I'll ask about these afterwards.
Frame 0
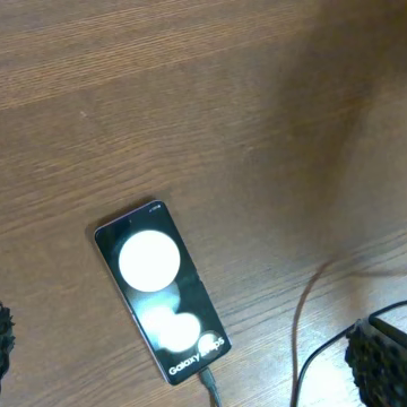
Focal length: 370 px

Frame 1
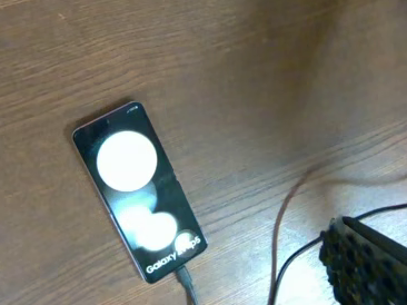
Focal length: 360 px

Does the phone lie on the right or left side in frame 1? left
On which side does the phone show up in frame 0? left
